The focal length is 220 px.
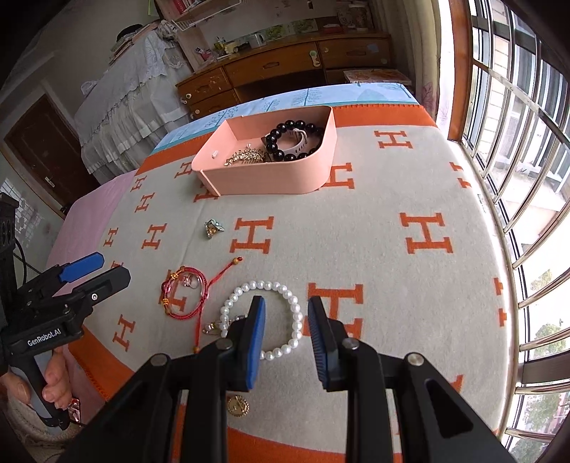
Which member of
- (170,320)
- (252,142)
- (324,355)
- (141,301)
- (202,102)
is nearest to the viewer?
(324,355)

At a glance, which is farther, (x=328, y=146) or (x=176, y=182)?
(x=176, y=182)

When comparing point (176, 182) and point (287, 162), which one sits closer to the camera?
point (287, 162)

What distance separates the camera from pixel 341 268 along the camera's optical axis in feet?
0.59

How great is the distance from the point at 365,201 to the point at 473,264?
126 millimetres

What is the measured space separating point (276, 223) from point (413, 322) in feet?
0.53

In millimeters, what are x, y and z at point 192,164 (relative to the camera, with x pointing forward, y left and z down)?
(256, 123, -108)

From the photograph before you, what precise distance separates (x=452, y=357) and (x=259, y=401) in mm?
156

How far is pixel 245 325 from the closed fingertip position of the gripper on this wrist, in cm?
4.5

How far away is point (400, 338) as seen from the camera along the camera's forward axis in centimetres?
13.7

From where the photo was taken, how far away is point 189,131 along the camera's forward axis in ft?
1.56

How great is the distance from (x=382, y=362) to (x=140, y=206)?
0.45 meters

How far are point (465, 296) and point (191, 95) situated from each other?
1447 millimetres

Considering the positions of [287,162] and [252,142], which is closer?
[287,162]

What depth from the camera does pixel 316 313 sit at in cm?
10.2

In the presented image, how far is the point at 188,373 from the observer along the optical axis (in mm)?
62

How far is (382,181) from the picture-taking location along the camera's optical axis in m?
0.21

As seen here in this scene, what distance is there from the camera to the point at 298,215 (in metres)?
0.22

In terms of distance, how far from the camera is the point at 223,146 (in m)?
0.31

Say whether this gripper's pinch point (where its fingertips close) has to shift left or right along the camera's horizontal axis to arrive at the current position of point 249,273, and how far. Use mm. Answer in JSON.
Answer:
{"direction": "left", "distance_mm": 36}

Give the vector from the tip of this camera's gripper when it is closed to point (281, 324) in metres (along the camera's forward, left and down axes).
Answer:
(0.043, 0.004, 0.029)

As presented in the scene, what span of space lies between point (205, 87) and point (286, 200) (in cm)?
118.4

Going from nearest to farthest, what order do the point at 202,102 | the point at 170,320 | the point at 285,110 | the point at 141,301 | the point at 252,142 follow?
the point at 170,320 < the point at 141,301 < the point at 285,110 < the point at 252,142 < the point at 202,102

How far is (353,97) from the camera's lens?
1.091 ft

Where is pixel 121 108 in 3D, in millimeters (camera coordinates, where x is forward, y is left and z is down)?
(989, 1177, -981)

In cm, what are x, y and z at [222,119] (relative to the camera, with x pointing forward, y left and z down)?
(43.9, 15.1, -30.0)

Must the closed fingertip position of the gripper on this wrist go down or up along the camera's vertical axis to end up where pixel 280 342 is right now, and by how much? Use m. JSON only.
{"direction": "down", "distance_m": 0.042}
